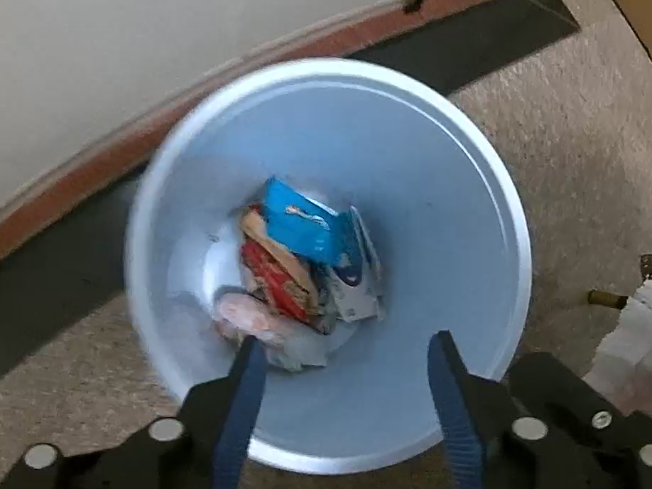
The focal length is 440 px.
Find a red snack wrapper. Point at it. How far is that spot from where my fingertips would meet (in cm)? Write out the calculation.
Where the fingertips would meet: pixel (342, 349), depth ≈ 13.1 cm
Red snack wrapper: pixel (288, 298), depth ≈ 41.9 cm
Ahead = object depth − fingertip depth = 41.9 − 13.1 = 28.8 cm
Right of the fingertips ≈ -5.4 cm
Down from the fingertips ≈ 2.6 cm
Distance = √(ahead² + right² + down²) = √(28.8² + (-5.4)² + 2.6²) = 29.4 cm
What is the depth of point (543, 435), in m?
0.067
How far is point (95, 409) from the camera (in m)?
0.394
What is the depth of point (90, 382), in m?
0.397
